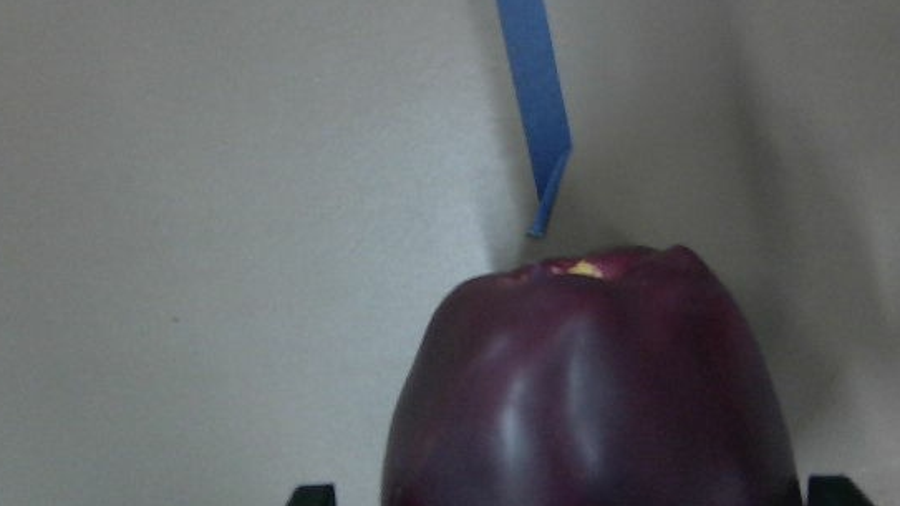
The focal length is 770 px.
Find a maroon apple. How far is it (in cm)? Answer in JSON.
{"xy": [590, 460], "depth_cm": 12.4}
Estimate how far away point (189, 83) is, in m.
0.186
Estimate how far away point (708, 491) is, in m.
0.127
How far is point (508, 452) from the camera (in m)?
0.127
